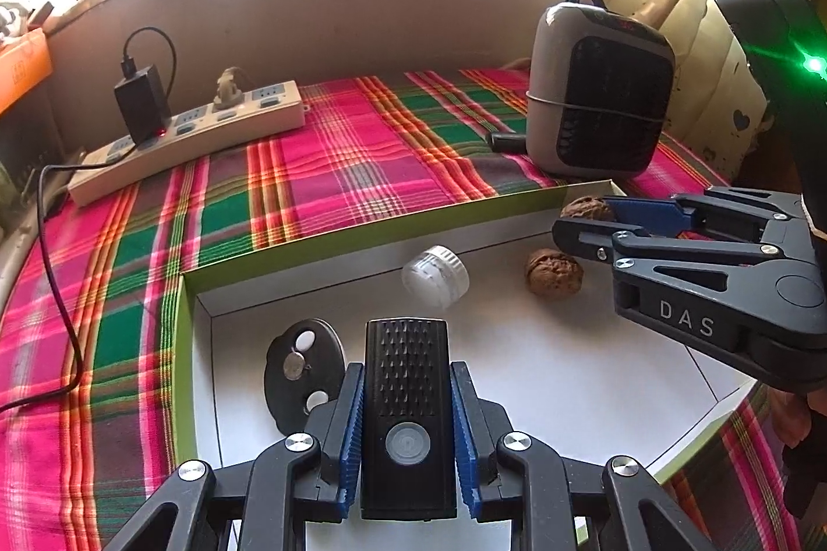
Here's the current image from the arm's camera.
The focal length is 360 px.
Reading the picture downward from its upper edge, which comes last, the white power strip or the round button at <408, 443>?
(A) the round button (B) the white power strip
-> A
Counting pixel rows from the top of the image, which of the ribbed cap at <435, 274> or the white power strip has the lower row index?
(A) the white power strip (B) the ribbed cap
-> A
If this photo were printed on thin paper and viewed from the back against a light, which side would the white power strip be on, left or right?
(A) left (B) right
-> B
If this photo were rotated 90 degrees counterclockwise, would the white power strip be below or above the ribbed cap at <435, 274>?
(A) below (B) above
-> A
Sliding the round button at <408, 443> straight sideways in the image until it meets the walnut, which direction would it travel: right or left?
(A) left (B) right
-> B
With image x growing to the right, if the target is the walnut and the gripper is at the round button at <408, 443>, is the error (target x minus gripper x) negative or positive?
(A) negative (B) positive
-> B
